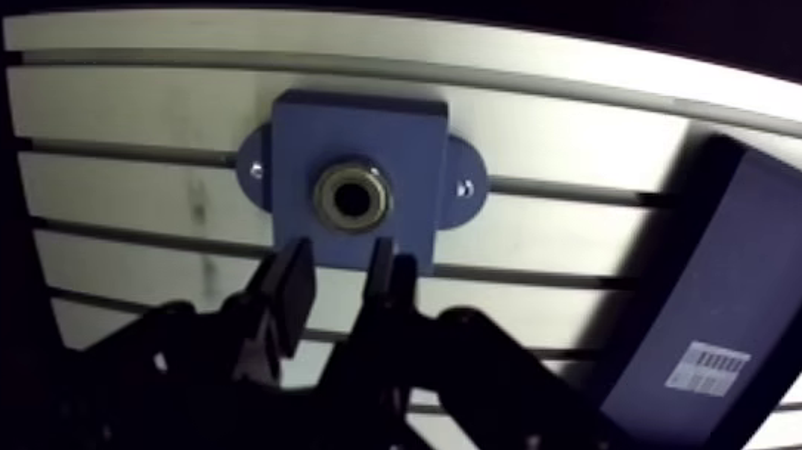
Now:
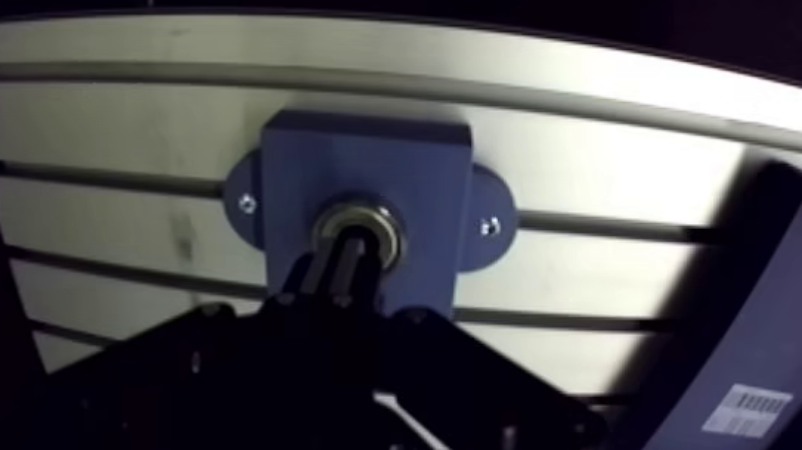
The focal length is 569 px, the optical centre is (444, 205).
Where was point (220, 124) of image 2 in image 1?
[234, 103]
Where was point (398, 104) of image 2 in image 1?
[387, 84]
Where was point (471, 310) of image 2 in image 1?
[450, 265]
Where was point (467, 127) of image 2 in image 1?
[445, 104]
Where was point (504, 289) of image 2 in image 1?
[478, 246]
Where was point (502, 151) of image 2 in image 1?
[476, 124]
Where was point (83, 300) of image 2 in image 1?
[101, 265]
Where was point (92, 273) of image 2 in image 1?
[111, 240]
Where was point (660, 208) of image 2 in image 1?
[615, 176]
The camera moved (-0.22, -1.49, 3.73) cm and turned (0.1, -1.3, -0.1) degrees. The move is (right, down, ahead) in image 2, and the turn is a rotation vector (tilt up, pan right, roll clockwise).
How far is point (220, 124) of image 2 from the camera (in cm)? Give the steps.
Same point in image 1: (234, 103)
Lens distortion: too large to triangulate
Depth by eye ≈ 21.6 cm
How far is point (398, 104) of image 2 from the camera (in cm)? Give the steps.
Same point in image 1: (387, 84)
Lens distortion: small
Without the rotation = (387, 84) rotated by (-0.1, 1.3, 0.1) degrees = (400, 85)
Parallax in y = 85 - 104 = -19 px
Pixels from centre = 85 - 205 = -120 px
Depth = (focal length · move down - pixels from centre · move ahead) / parallax = (569 · (-1.49) - (-120) · 3.73) / (-19) = (-847.81 - (-447.6)) / (-19) = -400.21 / (-19) = 21.1 cm
